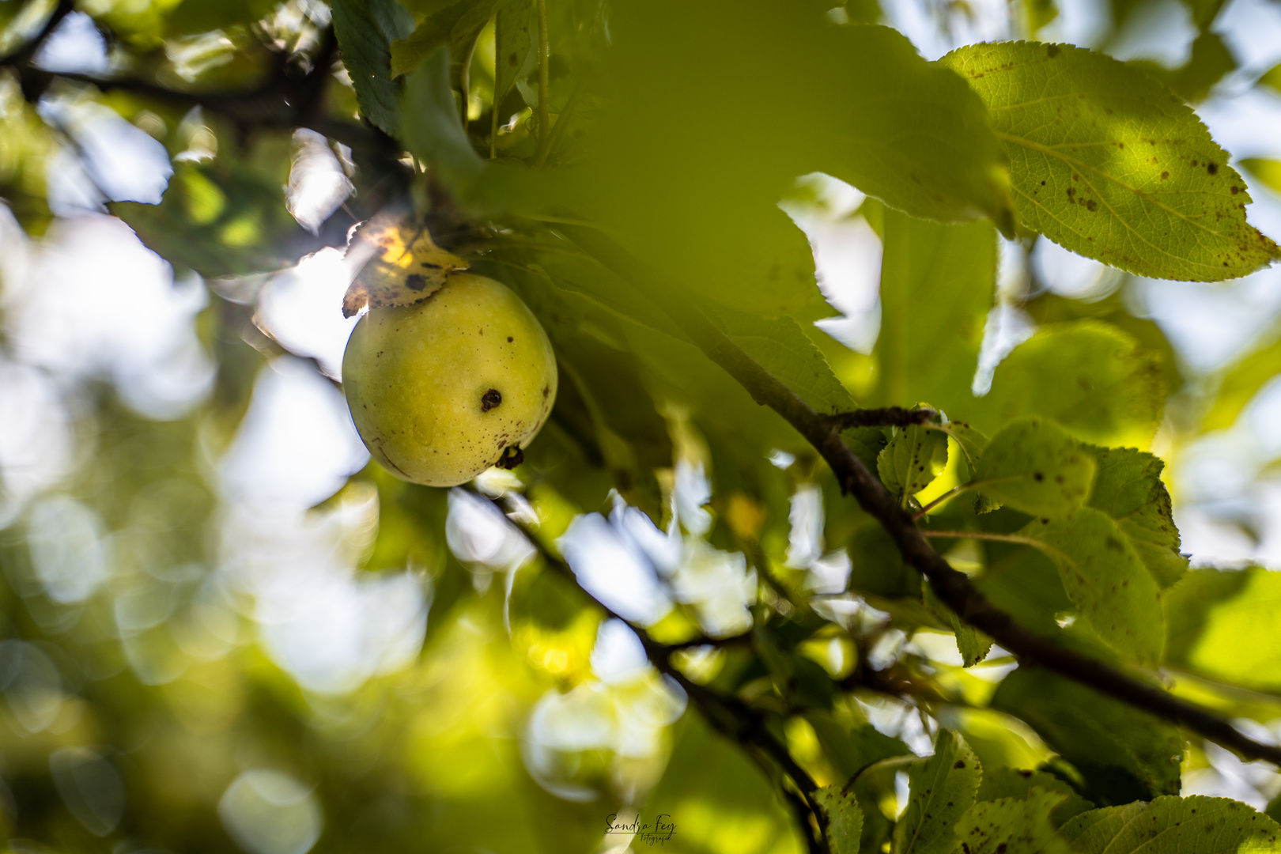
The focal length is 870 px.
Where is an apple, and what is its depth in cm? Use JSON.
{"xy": [450, 380], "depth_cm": 22.3}
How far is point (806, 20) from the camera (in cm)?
14.4
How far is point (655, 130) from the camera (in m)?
0.14
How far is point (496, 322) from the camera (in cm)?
22.9
